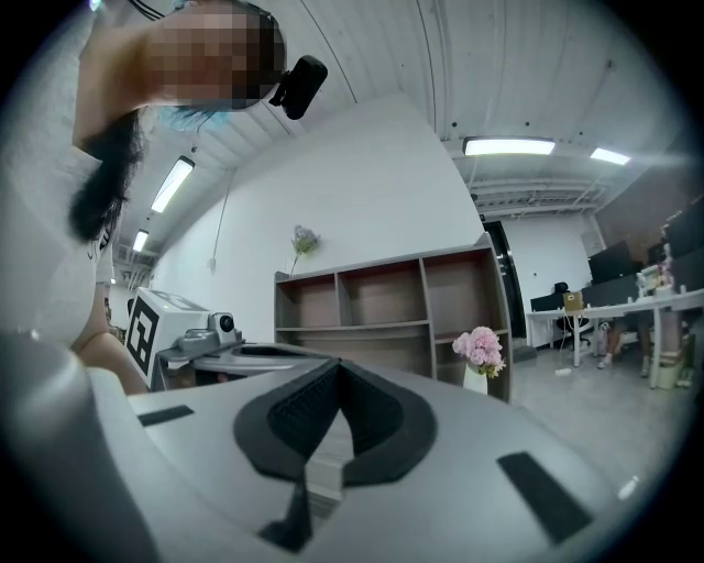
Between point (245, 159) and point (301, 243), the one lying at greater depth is point (245, 159).
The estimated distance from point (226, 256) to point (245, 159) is 1293mm.
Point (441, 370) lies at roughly 536mm from the camera.
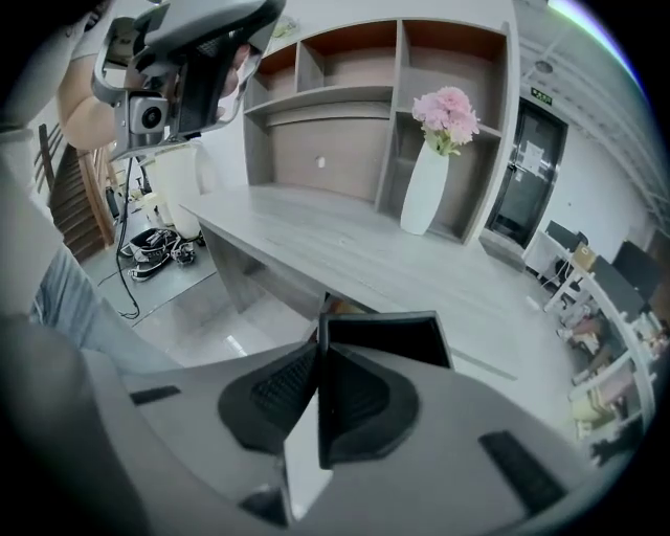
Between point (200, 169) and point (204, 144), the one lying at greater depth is point (200, 169).
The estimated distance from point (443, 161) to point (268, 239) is 355mm.
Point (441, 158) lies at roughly 221mm from the camera.
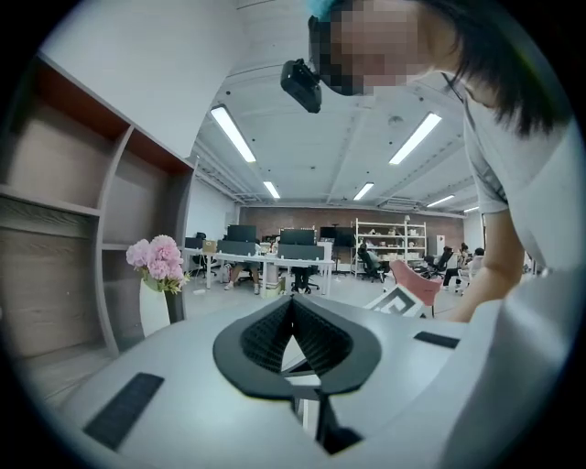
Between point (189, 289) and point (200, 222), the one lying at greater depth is point (200, 222).
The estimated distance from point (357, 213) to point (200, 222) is 5453mm.
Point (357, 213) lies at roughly 4953mm from the camera.
